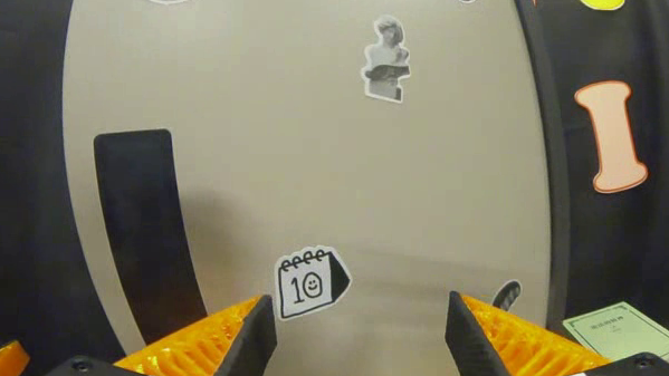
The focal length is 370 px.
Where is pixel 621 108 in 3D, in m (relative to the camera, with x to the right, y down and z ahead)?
(0.650, -0.186, 0.601)

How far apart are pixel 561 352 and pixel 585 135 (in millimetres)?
750

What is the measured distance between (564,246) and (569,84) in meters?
0.557

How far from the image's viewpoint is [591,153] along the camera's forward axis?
0.635 metres

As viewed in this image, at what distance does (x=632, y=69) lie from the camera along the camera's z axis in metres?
0.579

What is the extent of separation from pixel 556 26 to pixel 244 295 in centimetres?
86.6

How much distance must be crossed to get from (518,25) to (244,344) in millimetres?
344

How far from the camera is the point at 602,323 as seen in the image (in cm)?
49.9

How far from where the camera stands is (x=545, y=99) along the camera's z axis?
27.2cm

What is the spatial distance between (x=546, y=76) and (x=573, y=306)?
708mm

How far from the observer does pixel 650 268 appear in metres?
0.600

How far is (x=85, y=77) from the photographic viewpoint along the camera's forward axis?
0.420ft

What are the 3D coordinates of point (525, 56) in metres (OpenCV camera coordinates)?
(0.173, -0.133, 0.270)

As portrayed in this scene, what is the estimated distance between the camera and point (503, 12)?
25.9cm

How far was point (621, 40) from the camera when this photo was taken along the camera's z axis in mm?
580

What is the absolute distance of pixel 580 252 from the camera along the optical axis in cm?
66.0

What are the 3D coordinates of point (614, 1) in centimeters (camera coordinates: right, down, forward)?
(70.2, -51.2, 57.1)

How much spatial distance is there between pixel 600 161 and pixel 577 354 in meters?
0.757
